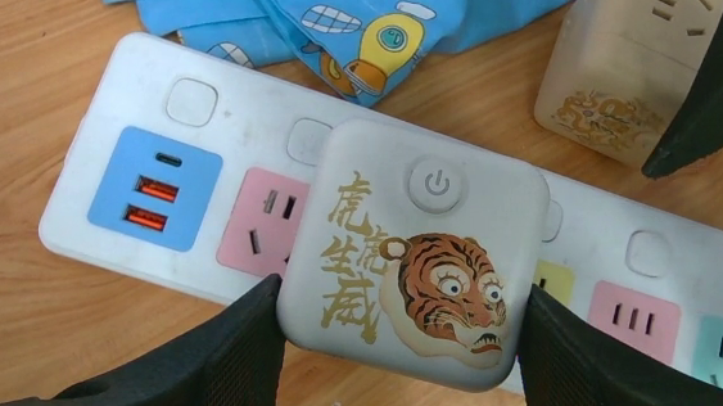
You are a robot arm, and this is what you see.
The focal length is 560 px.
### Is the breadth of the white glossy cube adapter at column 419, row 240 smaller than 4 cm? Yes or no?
no

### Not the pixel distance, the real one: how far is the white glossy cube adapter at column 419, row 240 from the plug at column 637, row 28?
around 12.5 cm

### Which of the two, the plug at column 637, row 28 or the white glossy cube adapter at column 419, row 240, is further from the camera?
the plug

